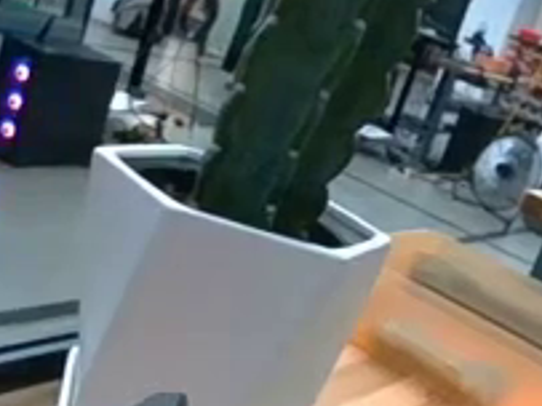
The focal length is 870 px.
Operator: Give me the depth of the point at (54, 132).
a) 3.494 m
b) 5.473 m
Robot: a
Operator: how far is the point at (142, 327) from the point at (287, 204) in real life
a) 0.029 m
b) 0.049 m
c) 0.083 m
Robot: c
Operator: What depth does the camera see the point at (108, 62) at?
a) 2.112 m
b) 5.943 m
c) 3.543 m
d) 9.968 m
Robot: c
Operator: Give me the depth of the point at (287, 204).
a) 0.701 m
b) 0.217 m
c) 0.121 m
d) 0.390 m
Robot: d
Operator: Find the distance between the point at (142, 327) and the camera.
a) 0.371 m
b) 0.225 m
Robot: a
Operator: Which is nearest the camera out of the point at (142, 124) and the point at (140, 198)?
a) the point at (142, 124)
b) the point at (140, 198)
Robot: b
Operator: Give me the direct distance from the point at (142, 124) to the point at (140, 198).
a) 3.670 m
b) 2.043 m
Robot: a
